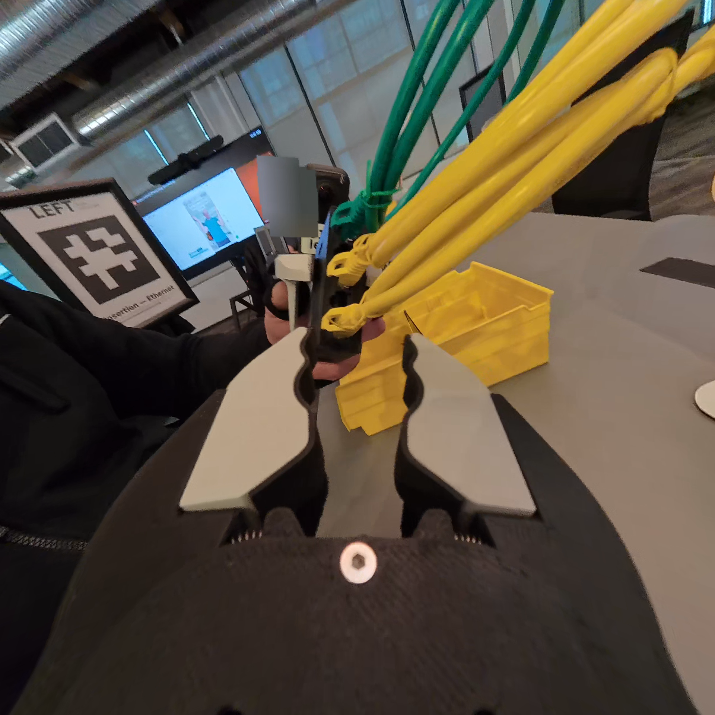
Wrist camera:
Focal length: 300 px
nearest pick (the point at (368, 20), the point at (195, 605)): The point at (195, 605)
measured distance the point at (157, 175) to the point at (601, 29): 13.3 feet
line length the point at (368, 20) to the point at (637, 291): 17.2 feet
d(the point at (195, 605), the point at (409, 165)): 17.6 feet
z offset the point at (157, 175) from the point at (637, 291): 8.5 feet
